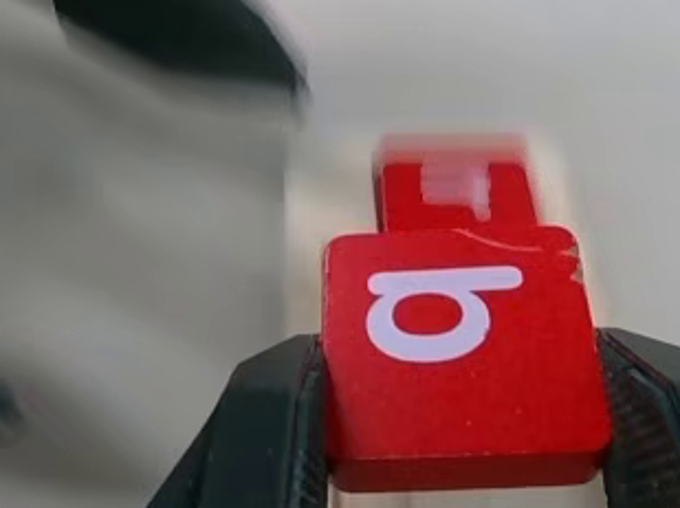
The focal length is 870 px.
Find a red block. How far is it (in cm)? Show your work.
Pixel: (456, 328)
Opposite edges: (327, 364), (597, 353)
Apparent span = sqrt((597 - 327)^2 + (364 - 353)^2) = 270 px
Actual span ≈ 2.9 cm
Depth = focal length * actual span / apparent span = 870 * 2.9 / 270 = 9.3 cm
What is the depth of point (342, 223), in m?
0.174
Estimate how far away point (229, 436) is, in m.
0.074
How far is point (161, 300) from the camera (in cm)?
16.5
